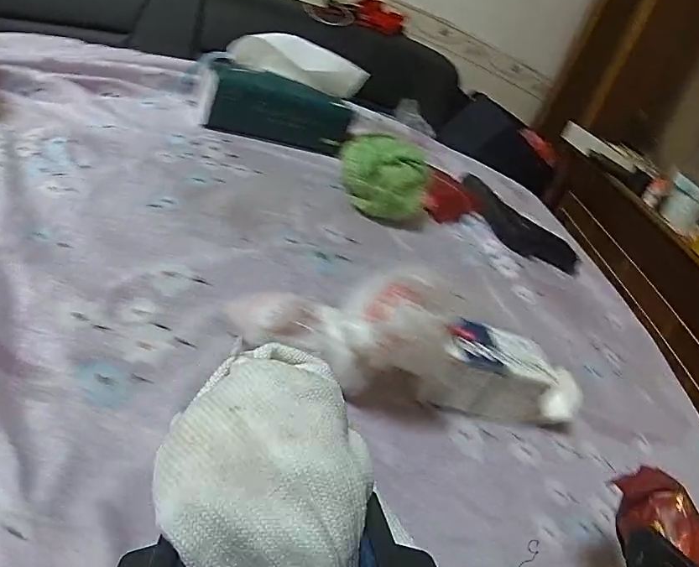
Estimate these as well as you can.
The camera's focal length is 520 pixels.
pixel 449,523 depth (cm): 19.4
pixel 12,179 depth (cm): 26.1
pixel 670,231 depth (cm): 88.9
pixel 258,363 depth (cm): 11.3
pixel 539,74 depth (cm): 172.7
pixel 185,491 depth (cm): 8.5
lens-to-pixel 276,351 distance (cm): 12.0
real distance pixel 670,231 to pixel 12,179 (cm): 105.2
